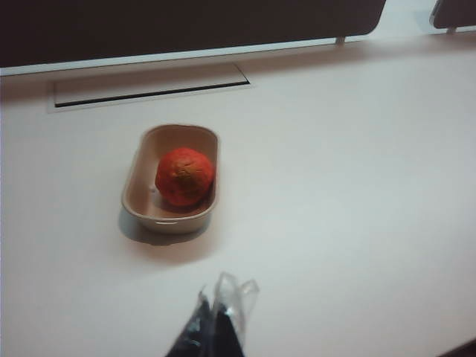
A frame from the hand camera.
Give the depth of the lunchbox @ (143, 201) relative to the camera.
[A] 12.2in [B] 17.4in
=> [B]
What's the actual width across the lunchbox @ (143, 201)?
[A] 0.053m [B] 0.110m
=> [B]
